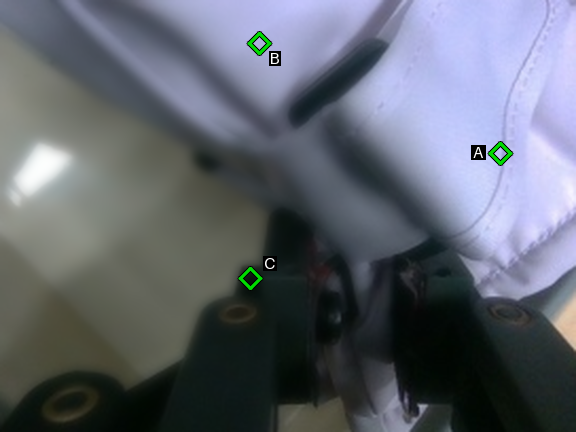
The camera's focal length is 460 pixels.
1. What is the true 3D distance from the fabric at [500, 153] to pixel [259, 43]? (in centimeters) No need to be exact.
About 4 cm.
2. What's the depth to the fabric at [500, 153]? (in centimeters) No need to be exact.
About 7 cm.
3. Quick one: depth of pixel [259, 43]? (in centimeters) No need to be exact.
About 7 cm.
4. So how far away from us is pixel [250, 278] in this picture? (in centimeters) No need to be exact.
About 9 cm.
